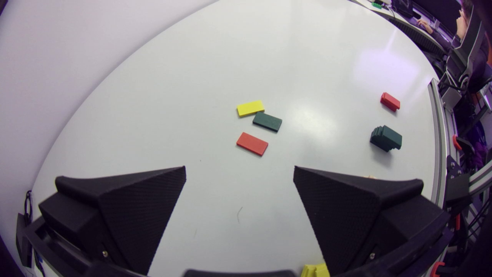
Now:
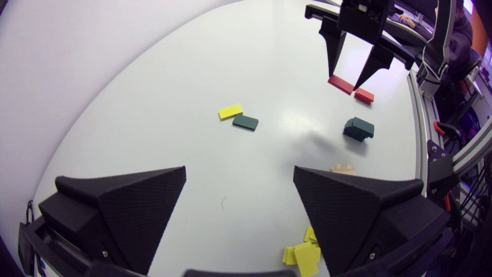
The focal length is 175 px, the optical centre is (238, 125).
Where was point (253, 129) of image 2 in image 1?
[275, 130]
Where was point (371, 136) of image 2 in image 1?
[398, 147]
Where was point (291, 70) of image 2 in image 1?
[316, 67]
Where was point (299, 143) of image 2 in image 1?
[325, 149]
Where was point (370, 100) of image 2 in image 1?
[396, 107]
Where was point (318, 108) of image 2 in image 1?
[344, 111]
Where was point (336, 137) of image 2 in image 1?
[362, 146]
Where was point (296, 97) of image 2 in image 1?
[323, 97]
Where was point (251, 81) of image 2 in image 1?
[273, 76]
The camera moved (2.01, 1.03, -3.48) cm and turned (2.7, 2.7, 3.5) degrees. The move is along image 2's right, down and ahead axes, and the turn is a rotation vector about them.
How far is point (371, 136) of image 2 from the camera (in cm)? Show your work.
Same point in image 1: (398, 147)
Lens distortion: too large to triangulate
Depth ≈ 22.9 cm
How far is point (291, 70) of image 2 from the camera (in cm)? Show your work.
Same point in image 1: (316, 67)
Lens distortion: too large to triangulate
Depth ≈ 38.3 cm
